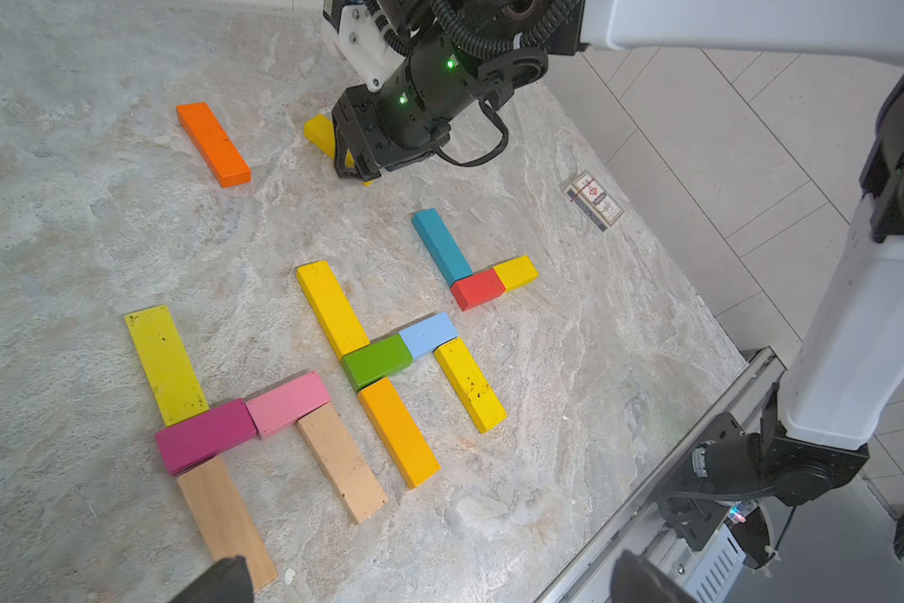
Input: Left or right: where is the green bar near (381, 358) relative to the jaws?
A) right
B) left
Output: B
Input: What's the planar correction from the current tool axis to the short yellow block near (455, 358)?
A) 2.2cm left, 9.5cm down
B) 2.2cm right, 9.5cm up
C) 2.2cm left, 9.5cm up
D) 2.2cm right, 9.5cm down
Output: D
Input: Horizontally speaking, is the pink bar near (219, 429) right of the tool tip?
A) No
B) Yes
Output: A
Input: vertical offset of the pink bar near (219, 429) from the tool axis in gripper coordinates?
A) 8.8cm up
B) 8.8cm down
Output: B
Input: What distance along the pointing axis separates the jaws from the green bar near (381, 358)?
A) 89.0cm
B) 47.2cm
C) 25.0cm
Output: C
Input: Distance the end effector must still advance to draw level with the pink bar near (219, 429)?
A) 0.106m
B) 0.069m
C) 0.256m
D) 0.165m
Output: D
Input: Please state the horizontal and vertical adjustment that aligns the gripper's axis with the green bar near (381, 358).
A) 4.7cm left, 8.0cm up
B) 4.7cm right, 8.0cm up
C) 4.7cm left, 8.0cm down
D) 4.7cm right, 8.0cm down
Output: C
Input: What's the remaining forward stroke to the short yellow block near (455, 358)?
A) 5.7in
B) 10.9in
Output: B
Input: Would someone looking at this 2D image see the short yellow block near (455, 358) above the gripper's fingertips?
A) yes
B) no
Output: A
